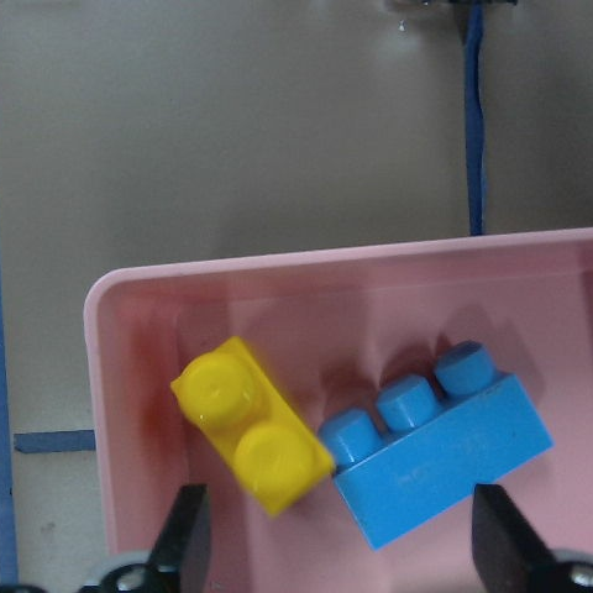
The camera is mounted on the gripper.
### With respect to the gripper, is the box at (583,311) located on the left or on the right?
Right.

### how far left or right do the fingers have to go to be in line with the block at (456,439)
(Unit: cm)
Right 5.6 cm.

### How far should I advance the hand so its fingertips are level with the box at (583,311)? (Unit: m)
About 0.140 m.

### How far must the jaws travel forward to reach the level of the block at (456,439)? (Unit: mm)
About 96 mm.

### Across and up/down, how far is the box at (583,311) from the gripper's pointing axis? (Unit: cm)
Right 13.1 cm, up 3.5 cm.

